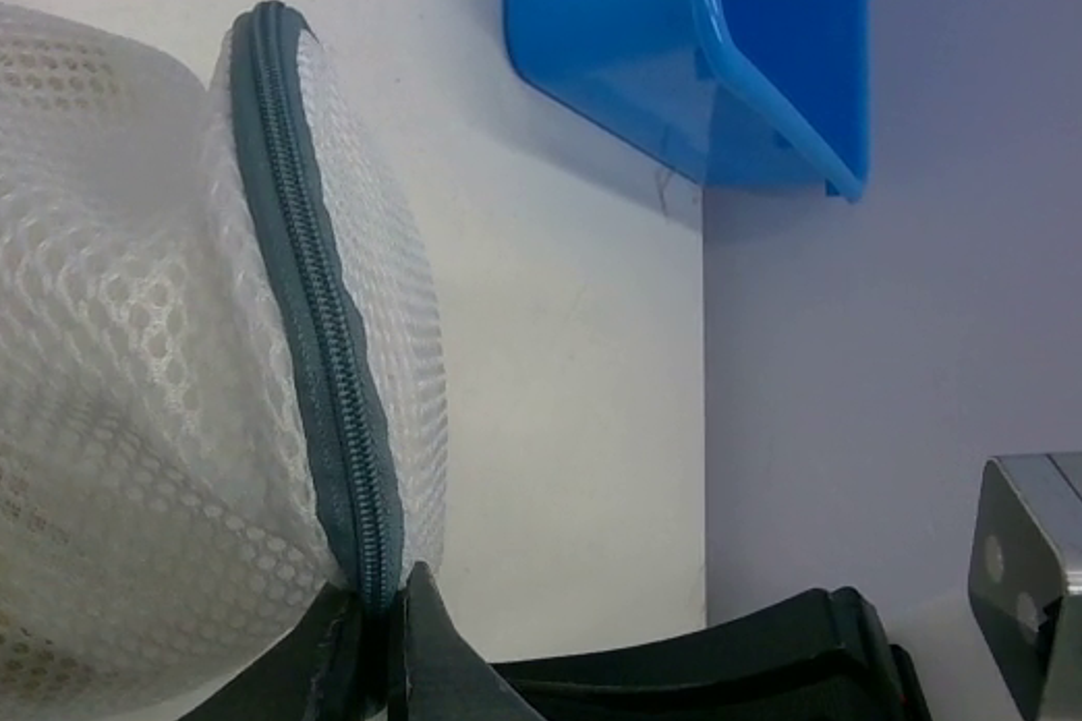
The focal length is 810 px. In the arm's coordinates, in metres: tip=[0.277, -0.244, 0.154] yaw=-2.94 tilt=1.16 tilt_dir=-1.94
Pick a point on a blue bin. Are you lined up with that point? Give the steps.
Blue bin: pixel (709, 48)
Where the gripper would land if it went straight down: (21, 530)
Offset right in the image ≈ 0.252 m
Offset up in the image ≈ 0.214 m
Image right, in the arm's axes = (cos(yaw), sin(yaw)) = (cos(-2.94), sin(-2.94)) = (-0.980, -0.200)
Image up, in the arm's axes = (-sin(yaw), cos(yaw)) = (0.200, -0.980)
Move = offset right × image right + offset up × image up = 0.252 × (-0.980, -0.200) + 0.214 × (0.200, -0.980) = (-0.204, -0.260) m
Target = tip + move = (0.277, -0.244) + (-0.204, -0.260) = (0.073, -0.504) m
Distance to move = √((-0.204)² + (-0.260)²) = 0.330 m
Lined up (within 0.02 m)? 0.330 ≥ 0.02, so no
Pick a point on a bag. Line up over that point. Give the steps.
Bag: pixel (106, 371)
Where the gripper would land if it went straight down: (21, 530)
Offset right in the image ≈ -0.046 m (as if seen from straight overhead; perspective puts the point's pixel right of the landing spot)
Offset up in the image ≈ 0.033 m
Image right, in the arm's axes = (cos(yaw), sin(yaw)) = (cos(-2.94), sin(-2.94)) = (-0.980, -0.200)
Image up, in the arm's axes = (-sin(yaw), cos(yaw)) = (0.200, -0.980)
Move = offset right × image right + offset up × image up = -0.046 × (-0.980, -0.200) + 0.033 × (0.200, -0.980) = (0.052, -0.023) m
Target = tip + move = (0.277, -0.244) + (0.052, -0.023) = (0.329, -0.267) m
Distance to move = √(0.052² + (-0.023)²) = 0.057 m
Already lined up (within 0.02 m)? 0.057 ≥ 0.02, so no
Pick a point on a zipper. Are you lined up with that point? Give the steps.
Zipper: pixel (328, 340)
Where the gripper would land if it went straight down: (21, 530)
Offset right in the image ≈ -0.029 m (as if seen from straight overhead; perspective puts the point's pixel right of the landing spot)
Offset up in the image ≈ 0.038 m
Image right, in the arm's axes = (cos(yaw), sin(yaw)) = (cos(-2.94), sin(-2.94)) = (-0.980, -0.200)
Image up, in the arm's axes = (-sin(yaw), cos(yaw)) = (0.200, -0.980)
Move = offset right × image right + offset up × image up = -0.029 × (-0.980, -0.200) + 0.038 × (0.200, -0.980) = (0.036, -0.031) m
Target = tip + move = (0.277, -0.244) + (0.036, -0.031) = (0.313, -0.275) m
Distance to move = √(0.036² + (-0.031)²) = 0.048 m
Lined up (within 0.02 m)? 0.048 ≥ 0.02, so no
